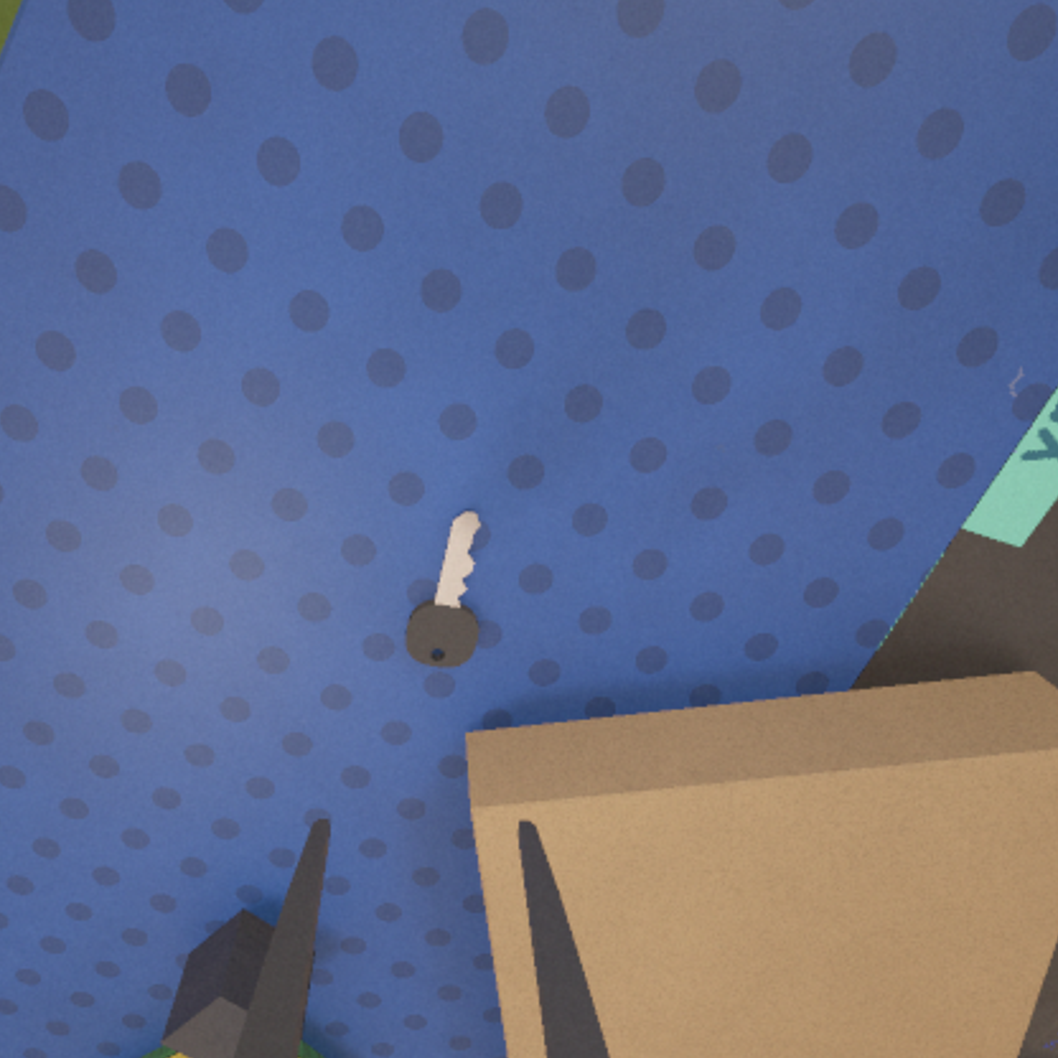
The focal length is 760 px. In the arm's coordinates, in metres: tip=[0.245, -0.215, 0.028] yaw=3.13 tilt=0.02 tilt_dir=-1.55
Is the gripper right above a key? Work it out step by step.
Key: at (446, 609)
Spot straight below the gripper: (425, 641)
Error right in the image ≈ 0.005 m
Error up in the image ≈ 0.010 m
Image right, in the arm's axes = (cos(yaw), sin(yaw)) = (cos(3.13), sin(3.13)) = (-1.000, 0.012)
Image up, in the arm's axes = (-sin(yaw), cos(yaw)) = (-0.012, -1.000)
Move = error right · image right + error up · image up = 0.005 · (-1.000, 0.012) + 0.010 · (-0.012, -1.000) = (-0.005, -0.010) m
Target = tip + move = (0.245, -0.215) + (-0.005, -0.010) = (0.240, -0.225) m
Distance to move = √((-0.005)² + (-0.010)²) = 0.011 m
Lined up (within 0.02 m)? 0.011 < 0.02, so yes
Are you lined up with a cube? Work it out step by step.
Cube: at (219, 993)
Spot straight below the gripper: (425, 641)
Error right in the image ≈ -0.062 m
Error up in the image ≈ -0.110 m
Image right, in the arm's axes = (cos(yaw), sin(yaw)) = (cos(3.13), sin(3.13)) = (-1.000, 0.012)
Image up, in the arm's axes = (-sin(yaw), cos(yaw)) = (-0.012, -1.000)
Move = error right · image right + error up · image up = -0.062 · (-1.000, 0.012) + (-0.110) · (-0.012, -1.000) = (0.063, 0.109) m
Target = tip + move = (0.245, -0.215) + (0.063, 0.109) = (0.308, -0.106) m
Distance to move = √(0.063² + 0.109²) = 0.126 m
Lined up (within 0.02 m)? 0.126 ≥ 0.02, so no
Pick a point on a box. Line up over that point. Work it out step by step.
Box: at (794, 914)
Spot straight below the gripper: (425, 641)
Error right in the image ≈ 0.103 m
Error up in the image ≈ -0.069 m
Image right, in the arm's axes = (cos(yaw), sin(yaw)) = (cos(3.13), sin(3.13)) = (-1.000, 0.012)
Image up, in the arm's axes = (-sin(yaw), cos(yaw)) = (-0.012, -1.000)
Move = error right · image right + error up · image up = 0.103 · (-1.000, 0.012) + (-0.069) · (-0.012, -1.000) = (-0.102, 0.070) m
Target = tip + move = (0.245, -0.215) + (-0.102, 0.070) = (0.143, -0.145) m
Distance to move = √((-0.102)² + 0.070²) = 0.124 m
Lined up before moving (within 0.02 m)? 0.124 ≥ 0.02, so no
